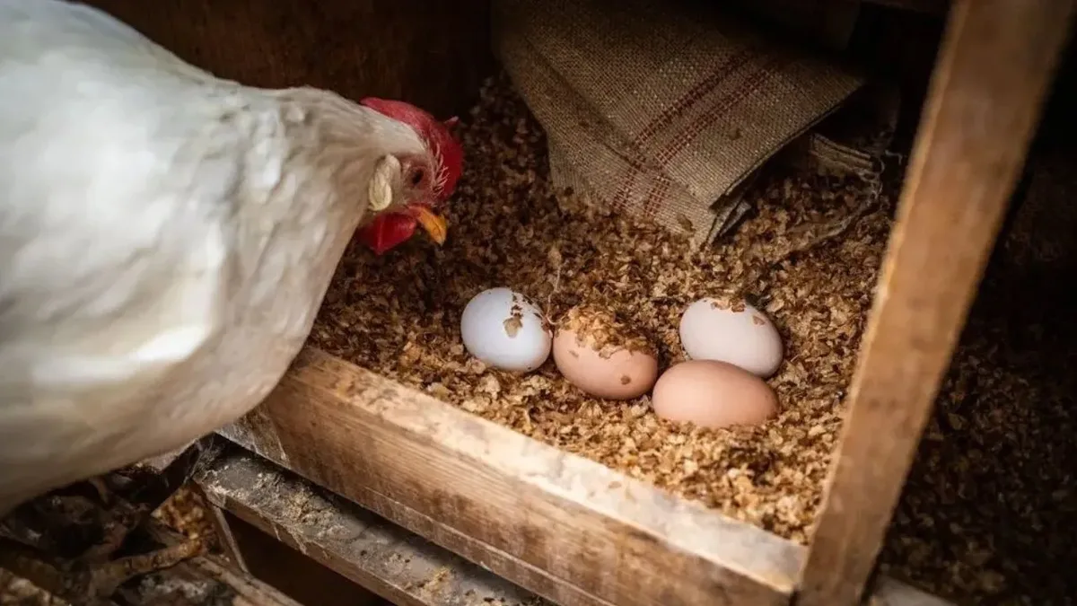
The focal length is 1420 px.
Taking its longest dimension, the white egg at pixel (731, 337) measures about 0.05 m.
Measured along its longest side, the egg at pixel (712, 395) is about 0.06 m.
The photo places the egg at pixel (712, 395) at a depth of 0.65 m.
